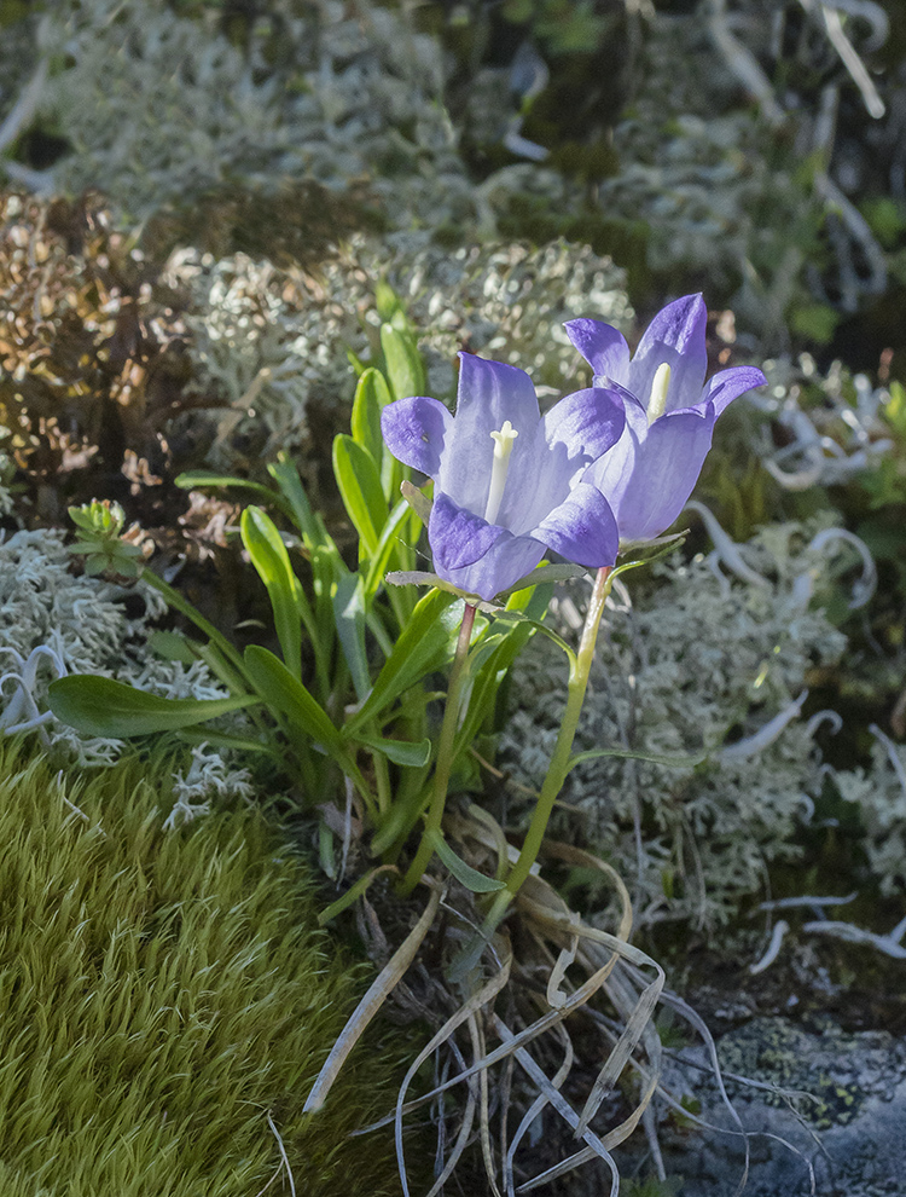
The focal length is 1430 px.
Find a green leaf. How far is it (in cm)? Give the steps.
Location: (131, 707)
Endpoints: (51, 703), (256, 703)
Apparent size = 256 - 51 = 205 px
Actual size ≈ 2.6 cm
Depth = focal length * actual size / apparent size = 1430 * 2.6 / 205 = 18.1 cm
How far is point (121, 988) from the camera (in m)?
0.169
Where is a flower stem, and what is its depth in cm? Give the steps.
Location: (559, 755)
Endpoints: (487, 936), (610, 570)
Apparent size = sqrt((610 - 487)^2 + (936 - 570)^2) = 386 px
Actual size ≈ 4.7 cm
Depth = focal length * actual size / apparent size = 1430 * 4.7 / 386 = 17.4 cm
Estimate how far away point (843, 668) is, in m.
0.270
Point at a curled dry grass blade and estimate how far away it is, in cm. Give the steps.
Location: (372, 1005)
Endpoints: (305, 1111), (442, 891)
Apparent size = sqrt((442 - 305)^2 + (1111 - 891)^2) = 259 px
Actual size ≈ 3.2 cm
Depth = focal length * actual size / apparent size = 1430 * 3.2 / 259 = 17.7 cm
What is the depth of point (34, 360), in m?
0.227
